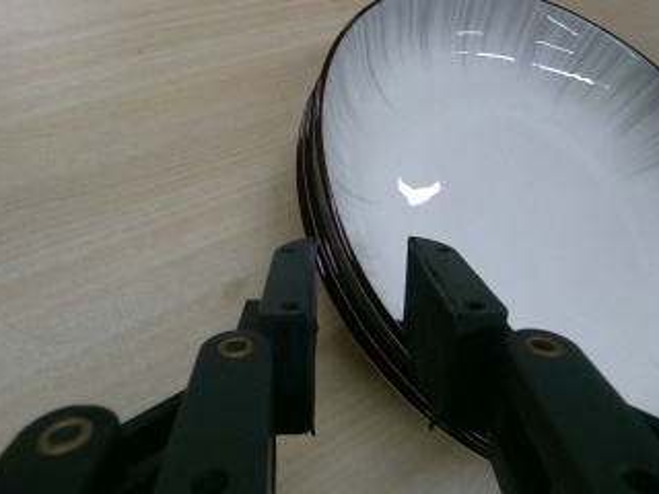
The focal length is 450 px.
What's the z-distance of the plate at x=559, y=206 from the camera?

Around 19.2 centimetres.

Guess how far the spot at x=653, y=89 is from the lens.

Around 19.4 centimetres.

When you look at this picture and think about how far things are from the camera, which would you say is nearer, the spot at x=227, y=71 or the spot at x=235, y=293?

The spot at x=235, y=293.

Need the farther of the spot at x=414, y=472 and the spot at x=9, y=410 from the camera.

The spot at x=414, y=472.

